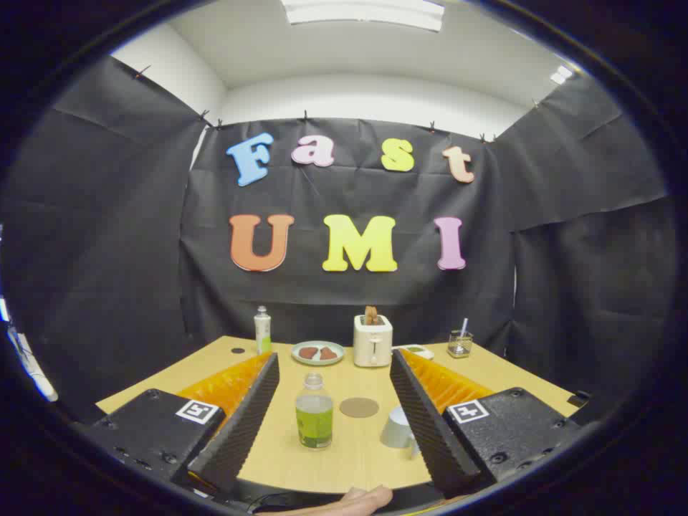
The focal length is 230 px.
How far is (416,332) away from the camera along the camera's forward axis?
103.6cm

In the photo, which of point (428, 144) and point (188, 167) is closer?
point (188, 167)

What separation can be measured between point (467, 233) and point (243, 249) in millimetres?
1150

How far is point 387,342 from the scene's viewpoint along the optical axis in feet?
2.34

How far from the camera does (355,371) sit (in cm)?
65.0

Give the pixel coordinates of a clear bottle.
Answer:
(313, 411)

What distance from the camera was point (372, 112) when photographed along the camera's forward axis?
1.19 metres

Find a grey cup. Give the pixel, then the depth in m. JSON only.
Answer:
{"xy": [398, 428], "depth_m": 0.262}

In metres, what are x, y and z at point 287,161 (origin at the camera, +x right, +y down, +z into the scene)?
(-0.300, -0.593, 1.110)

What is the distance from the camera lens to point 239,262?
1.01 m

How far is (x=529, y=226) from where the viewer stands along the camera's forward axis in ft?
3.04

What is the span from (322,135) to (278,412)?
1.41m

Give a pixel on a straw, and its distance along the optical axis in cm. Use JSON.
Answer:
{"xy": [465, 325], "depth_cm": 84.8}

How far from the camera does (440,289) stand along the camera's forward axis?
3.502ft

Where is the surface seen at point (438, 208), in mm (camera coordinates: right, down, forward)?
(500, -304, 1130)

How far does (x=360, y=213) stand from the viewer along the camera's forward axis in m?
1.10

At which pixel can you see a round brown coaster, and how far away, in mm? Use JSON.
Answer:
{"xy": [360, 406], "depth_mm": 417}

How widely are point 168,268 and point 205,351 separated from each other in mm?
495

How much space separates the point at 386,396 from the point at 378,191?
3.342 ft

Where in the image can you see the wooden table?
(360, 459)

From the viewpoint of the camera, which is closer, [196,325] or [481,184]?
[196,325]
